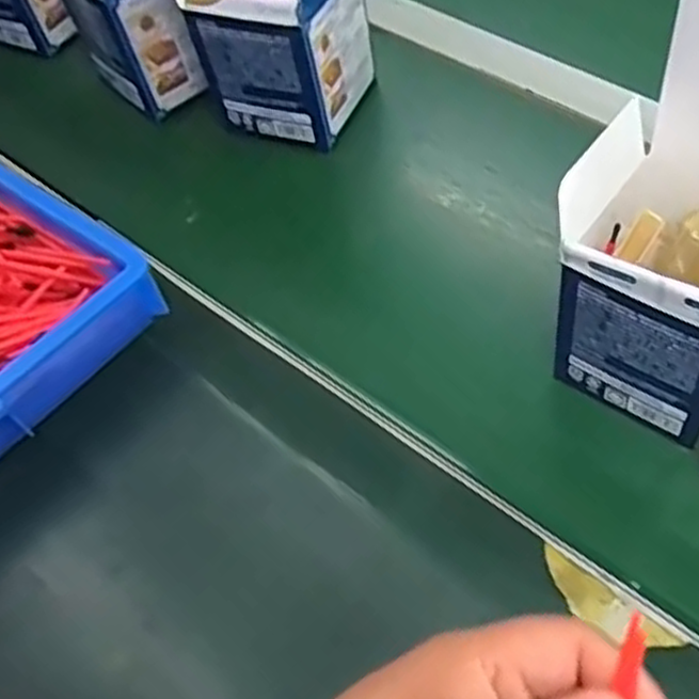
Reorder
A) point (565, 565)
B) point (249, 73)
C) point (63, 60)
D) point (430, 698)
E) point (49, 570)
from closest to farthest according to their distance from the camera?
point (430, 698) < point (565, 565) < point (49, 570) < point (249, 73) < point (63, 60)

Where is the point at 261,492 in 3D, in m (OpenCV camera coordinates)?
(-0.041, 0.070, 0.403)

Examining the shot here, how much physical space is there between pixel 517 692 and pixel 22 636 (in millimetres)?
233

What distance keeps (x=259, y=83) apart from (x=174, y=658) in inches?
13.45

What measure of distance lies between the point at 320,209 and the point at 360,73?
0.324 feet

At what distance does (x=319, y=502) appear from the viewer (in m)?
0.396

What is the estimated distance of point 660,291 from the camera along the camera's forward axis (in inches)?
12.47

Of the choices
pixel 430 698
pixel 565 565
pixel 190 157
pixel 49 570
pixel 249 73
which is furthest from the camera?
pixel 190 157

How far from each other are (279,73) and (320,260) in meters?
0.144

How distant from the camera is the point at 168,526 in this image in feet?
1.309

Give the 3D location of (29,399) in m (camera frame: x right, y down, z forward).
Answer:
(-0.154, 0.025, 0.419)

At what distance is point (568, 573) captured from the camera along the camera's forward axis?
35.2 centimetres

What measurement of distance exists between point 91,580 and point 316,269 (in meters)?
0.287

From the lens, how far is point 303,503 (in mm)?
398

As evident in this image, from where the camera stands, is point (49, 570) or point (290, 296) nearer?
point (49, 570)

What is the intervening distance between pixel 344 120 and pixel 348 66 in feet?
0.114

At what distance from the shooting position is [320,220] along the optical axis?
0.595 m

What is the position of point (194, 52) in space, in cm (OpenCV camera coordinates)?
(-10.4, -20.3, 57.3)

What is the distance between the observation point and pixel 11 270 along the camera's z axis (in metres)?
0.469

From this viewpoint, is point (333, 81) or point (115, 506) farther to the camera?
point (333, 81)

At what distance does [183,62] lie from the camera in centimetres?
57.7

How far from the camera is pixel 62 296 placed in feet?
1.519

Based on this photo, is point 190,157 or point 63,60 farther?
point 63,60
